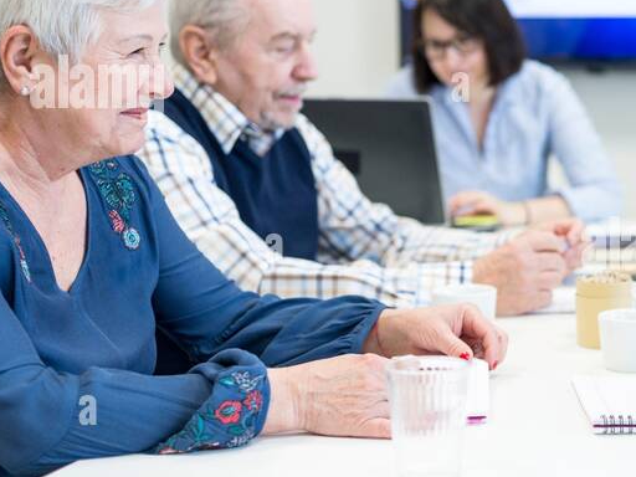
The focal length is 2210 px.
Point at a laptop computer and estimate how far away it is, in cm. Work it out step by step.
Pixel: (385, 150)
Edges: (309, 97), (445, 209)
Span in pixels = sqrt((445 - 309)**2 + (209 - 97)**2) = 176 px
Real span ~ 27.3 cm
Depth = focal length * real span / span in pixels = 2210 * 27.3 / 176 = 342.8 cm
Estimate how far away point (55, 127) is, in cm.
213.1
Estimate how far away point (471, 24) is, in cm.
402.6
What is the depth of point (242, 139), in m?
2.967
